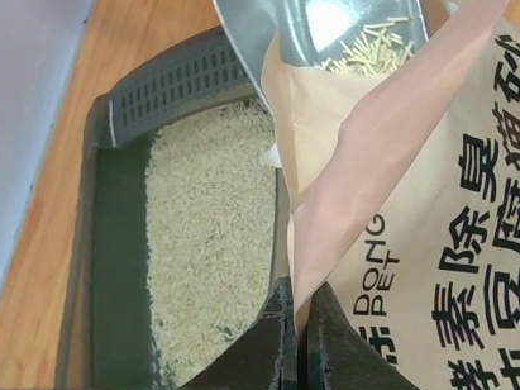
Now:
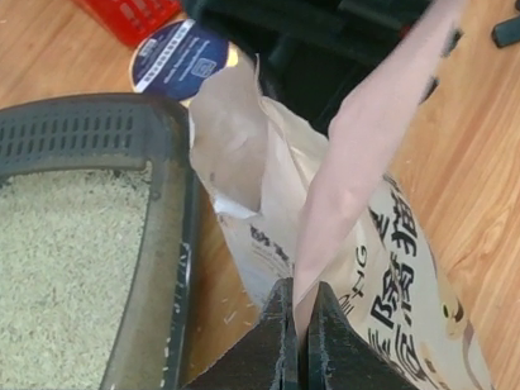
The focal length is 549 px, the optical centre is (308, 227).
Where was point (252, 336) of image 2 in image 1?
on the gripper
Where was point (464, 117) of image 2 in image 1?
out of view
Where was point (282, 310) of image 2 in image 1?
on the gripper
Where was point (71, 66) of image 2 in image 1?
[184, 9]
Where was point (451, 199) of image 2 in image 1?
out of view
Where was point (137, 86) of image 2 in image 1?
hidden
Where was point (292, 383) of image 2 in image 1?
on the gripper
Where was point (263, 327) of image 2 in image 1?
on the gripper
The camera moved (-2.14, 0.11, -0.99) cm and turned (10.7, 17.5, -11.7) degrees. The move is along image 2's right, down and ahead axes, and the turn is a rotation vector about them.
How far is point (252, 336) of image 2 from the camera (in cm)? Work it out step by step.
In image 1: it moves with the camera, so can't triangulate
Estimated depth ≈ 10.2 cm
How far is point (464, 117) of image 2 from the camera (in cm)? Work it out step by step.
In image 1: out of view, so can't triangulate
Estimated depth ≈ 46.3 cm
